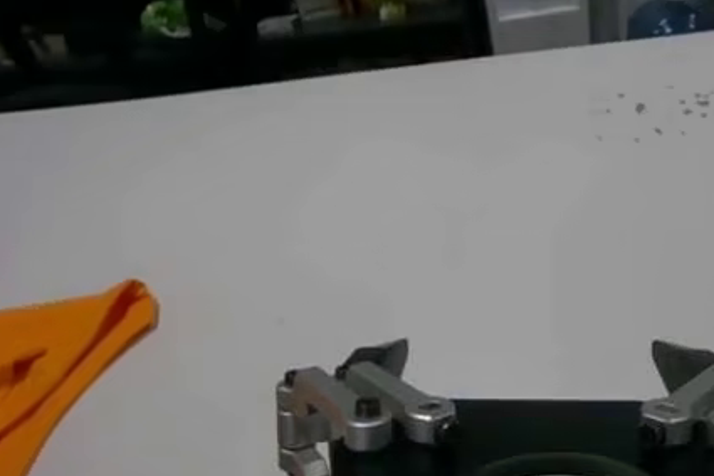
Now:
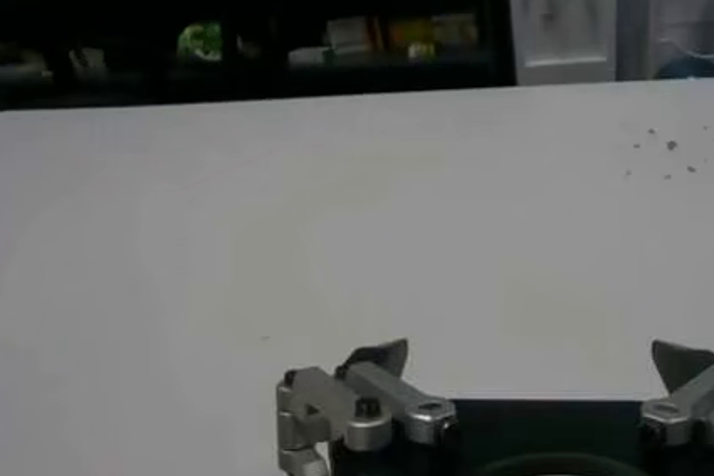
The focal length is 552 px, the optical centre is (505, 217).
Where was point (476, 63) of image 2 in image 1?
[448, 20]
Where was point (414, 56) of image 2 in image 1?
[385, 18]
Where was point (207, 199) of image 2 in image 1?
[207, 192]
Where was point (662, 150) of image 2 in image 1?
[632, 113]
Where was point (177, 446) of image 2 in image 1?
[221, 422]
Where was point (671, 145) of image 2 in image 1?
[640, 107]
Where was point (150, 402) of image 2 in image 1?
[189, 386]
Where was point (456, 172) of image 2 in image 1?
[441, 149]
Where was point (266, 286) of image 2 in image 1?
[277, 273]
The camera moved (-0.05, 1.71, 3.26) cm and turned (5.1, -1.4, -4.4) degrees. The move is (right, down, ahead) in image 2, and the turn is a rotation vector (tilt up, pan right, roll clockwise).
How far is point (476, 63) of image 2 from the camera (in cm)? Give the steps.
Same point in image 1: (448, 20)
Lens distortion: small
Without the rotation = (448, 20) rotated by (-5.1, 1.4, 4.4) degrees = (476, 71)
Disparity in y = 71 - 63 = 8 px, too small to triangulate
Depth by eye ≈ 170.5 cm
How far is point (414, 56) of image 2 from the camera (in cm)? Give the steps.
Same point in image 1: (385, 18)
Lens distortion: small
Without the rotation = (385, 18) rotated by (-5.1, 1.4, 4.4) degrees = (415, 65)
Disparity in y = 65 - 56 = 9 px, too small to triangulate
Depth by eye ≈ 175.8 cm
